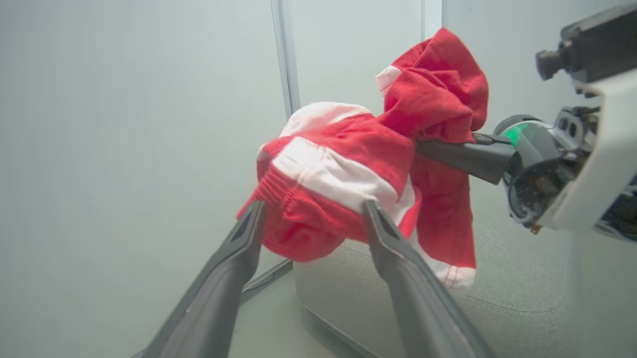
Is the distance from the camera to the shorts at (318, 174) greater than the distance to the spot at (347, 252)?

Nope

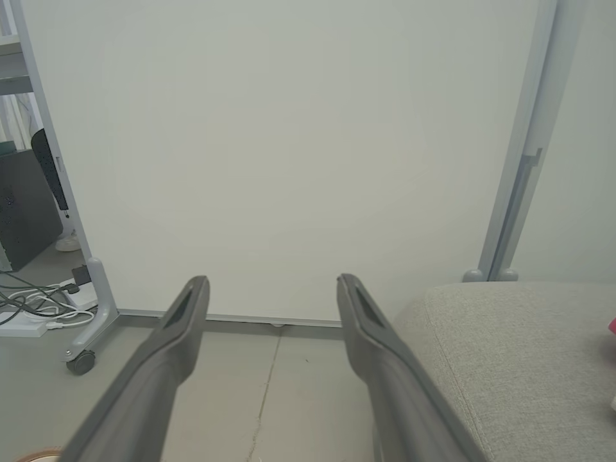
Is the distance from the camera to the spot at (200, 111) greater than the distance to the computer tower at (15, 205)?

Nope

